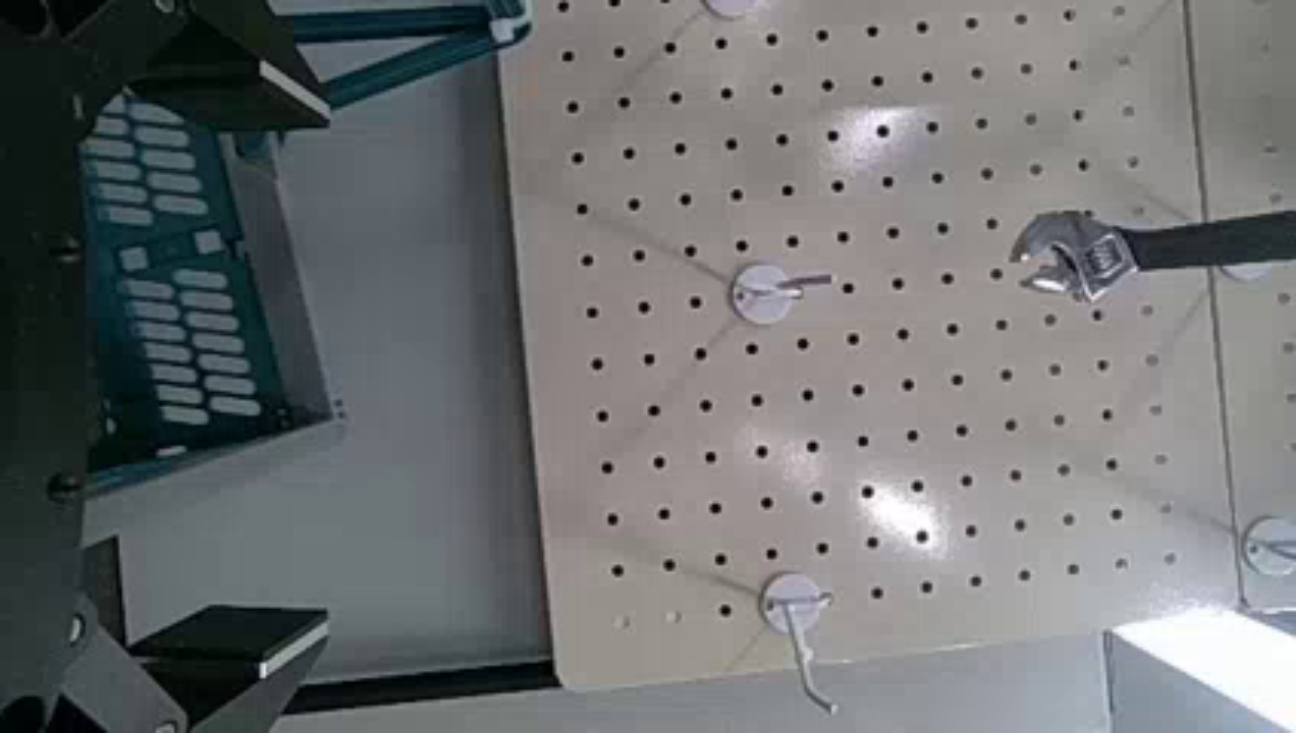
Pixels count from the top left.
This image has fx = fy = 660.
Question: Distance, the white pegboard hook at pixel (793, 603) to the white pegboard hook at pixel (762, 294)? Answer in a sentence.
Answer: In the real scene, the white pegboard hook at pixel (793, 603) and the white pegboard hook at pixel (762, 294) are separated by 0.175 metres, point to point.

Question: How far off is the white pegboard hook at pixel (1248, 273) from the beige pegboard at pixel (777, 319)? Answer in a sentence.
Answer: The distance separating the beige pegboard at pixel (777, 319) and the white pegboard hook at pixel (1248, 273) is roughly 0.277 metres.

